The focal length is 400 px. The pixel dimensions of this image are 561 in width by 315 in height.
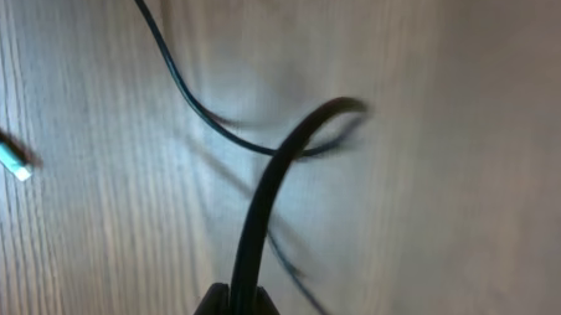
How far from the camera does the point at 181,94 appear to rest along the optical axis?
272mm

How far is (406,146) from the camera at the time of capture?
0.327 meters

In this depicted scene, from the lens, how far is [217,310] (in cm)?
7.7

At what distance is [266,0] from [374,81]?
0.098 meters

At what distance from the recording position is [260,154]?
0.981 feet

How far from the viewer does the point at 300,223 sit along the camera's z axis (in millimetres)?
327

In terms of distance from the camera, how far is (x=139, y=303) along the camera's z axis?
1.033 ft

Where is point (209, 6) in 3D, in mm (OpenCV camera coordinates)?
(-46, -97, 258)

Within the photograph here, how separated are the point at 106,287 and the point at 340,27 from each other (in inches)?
10.32

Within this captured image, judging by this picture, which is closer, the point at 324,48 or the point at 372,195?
the point at 324,48

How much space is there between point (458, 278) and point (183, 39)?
322 millimetres

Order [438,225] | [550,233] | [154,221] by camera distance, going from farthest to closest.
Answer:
[550,233] → [438,225] → [154,221]

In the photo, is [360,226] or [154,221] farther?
[360,226]

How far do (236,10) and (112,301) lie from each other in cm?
24.1

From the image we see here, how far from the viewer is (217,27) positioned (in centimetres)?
26.4

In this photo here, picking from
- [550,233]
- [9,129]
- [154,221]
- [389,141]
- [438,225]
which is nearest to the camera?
[9,129]

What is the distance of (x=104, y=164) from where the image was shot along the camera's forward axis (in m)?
0.273

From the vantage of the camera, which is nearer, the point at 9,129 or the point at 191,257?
the point at 9,129

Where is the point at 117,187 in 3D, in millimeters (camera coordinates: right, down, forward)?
(-118, 22, 281)

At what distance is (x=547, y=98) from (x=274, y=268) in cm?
26.1

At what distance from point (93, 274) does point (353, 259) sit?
21.2cm

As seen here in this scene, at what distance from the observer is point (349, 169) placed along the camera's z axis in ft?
1.055

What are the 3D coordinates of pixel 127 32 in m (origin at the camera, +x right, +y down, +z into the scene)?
(-0.098, -0.080, 0.251)
